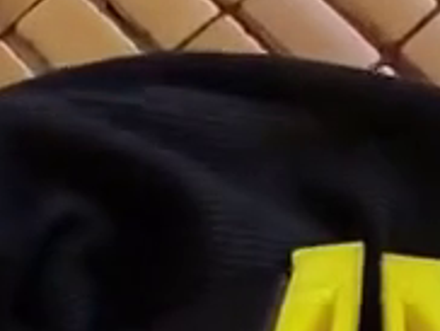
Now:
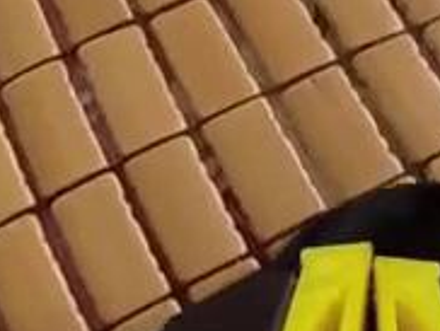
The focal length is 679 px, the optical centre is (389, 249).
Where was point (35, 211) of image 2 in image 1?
out of view
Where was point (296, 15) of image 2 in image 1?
out of view
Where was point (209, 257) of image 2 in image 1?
out of view
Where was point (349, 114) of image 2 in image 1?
out of view
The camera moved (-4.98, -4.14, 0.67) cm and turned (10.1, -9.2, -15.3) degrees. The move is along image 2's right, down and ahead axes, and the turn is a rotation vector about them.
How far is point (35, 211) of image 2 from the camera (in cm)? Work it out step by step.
Same point in image 1: out of view, so can't triangulate
Depth ≈ 17.7 cm
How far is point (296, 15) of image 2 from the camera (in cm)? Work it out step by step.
Same point in image 1: out of view, so can't triangulate
Depth ≈ 20.3 cm
